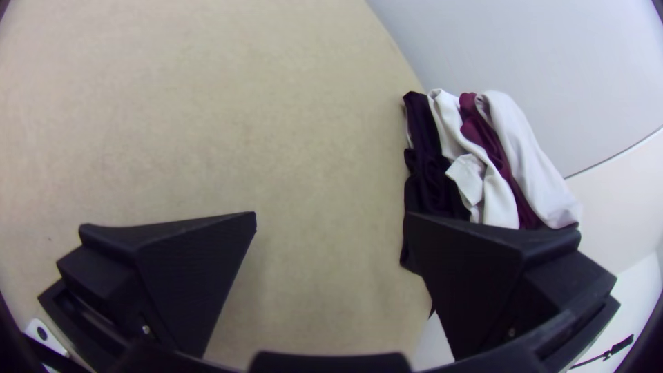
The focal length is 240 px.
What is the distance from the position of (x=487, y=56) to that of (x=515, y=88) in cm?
11.1

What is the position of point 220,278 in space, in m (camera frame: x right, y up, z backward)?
(-0.040, -0.043, -0.070)

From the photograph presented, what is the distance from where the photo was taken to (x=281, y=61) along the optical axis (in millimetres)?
164

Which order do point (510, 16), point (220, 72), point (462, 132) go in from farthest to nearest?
point (510, 16)
point (462, 132)
point (220, 72)

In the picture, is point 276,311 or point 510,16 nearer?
point 276,311

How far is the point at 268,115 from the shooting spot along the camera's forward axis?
0.145m

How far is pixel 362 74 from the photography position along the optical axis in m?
0.246

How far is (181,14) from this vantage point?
0.364 feet

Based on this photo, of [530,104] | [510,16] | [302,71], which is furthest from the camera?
[530,104]

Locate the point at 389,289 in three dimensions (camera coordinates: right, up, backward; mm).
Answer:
(51, -116, -183)

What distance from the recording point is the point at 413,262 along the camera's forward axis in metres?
0.209

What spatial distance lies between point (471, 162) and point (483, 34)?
1.319 ft

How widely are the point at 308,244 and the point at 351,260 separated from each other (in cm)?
4.1

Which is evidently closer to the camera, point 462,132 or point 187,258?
point 187,258

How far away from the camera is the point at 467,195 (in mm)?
233

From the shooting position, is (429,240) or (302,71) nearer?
(429,240)

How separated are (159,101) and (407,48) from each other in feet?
1.891

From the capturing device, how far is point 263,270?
0.114 metres

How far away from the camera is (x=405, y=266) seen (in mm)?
207

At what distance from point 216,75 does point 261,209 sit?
3.28 inches

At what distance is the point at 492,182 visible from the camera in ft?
0.697

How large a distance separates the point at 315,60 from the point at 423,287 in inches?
10.21

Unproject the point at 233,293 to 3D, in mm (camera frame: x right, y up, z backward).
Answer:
(-50, -68, -98)
